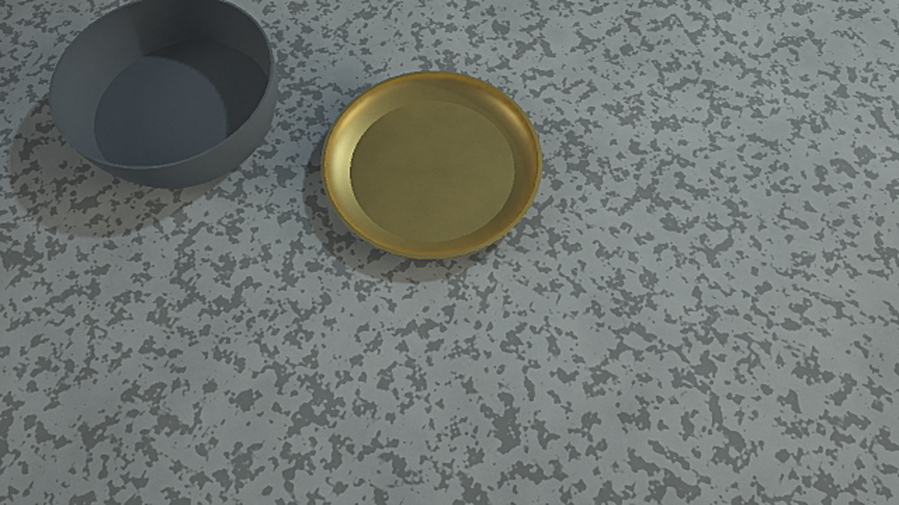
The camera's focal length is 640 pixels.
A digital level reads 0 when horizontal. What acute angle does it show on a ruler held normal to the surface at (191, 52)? 90 degrees.
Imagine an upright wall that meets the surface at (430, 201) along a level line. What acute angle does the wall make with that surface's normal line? 0 degrees.
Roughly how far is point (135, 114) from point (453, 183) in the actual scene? 23 cm.
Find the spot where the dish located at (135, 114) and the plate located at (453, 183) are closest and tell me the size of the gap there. 4 cm.
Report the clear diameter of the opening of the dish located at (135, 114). 14 cm.
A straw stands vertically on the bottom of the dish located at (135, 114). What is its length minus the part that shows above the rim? 4 cm.
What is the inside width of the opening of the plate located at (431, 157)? 14 cm.
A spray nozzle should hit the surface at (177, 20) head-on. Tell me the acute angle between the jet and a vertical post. 77 degrees.
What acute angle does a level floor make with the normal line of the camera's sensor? 66 degrees.
